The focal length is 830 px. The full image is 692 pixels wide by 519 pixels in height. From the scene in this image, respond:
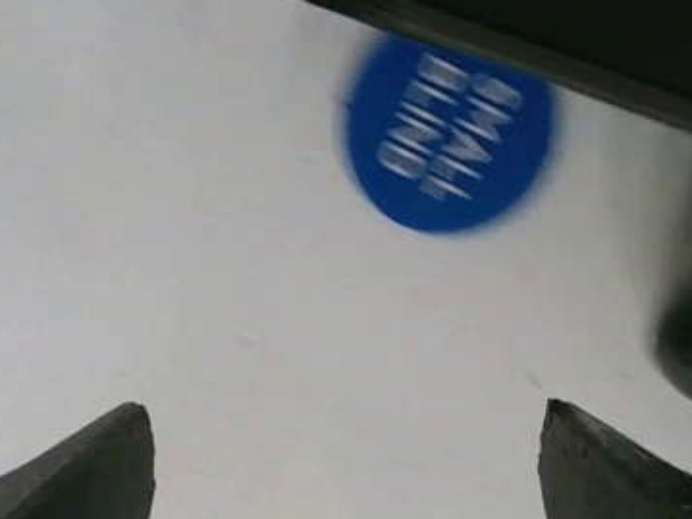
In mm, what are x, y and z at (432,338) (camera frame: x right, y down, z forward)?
(22, 20, 207)

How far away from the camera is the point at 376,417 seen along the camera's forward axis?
0.21 m

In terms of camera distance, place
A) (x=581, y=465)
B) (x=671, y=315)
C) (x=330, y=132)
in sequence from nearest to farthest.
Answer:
(x=581, y=465), (x=671, y=315), (x=330, y=132)

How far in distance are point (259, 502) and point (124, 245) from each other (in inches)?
3.14

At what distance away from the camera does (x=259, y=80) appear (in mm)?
194

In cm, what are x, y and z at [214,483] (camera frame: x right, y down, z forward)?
(-3.7, 6.2, 22.8)

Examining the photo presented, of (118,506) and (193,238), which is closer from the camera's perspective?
(118,506)

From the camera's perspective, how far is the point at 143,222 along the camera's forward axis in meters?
0.21

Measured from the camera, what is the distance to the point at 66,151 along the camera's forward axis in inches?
8.10

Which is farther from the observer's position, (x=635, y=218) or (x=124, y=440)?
(x=635, y=218)

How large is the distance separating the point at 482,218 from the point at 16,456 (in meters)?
0.15

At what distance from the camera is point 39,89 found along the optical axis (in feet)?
0.66

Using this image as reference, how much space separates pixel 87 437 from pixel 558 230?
120mm

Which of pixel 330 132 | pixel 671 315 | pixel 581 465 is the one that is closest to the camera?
pixel 581 465

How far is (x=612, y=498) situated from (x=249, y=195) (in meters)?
0.12

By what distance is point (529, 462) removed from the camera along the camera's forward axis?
213 mm

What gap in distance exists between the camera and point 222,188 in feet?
0.67

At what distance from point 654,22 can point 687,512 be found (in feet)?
0.25

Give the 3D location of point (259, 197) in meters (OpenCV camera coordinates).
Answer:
(-0.021, -0.015, 0.202)

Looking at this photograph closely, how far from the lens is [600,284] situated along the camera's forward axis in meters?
0.20

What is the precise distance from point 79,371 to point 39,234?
1.51 inches

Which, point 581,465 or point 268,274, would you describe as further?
point 268,274

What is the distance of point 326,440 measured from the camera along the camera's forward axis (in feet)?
0.72
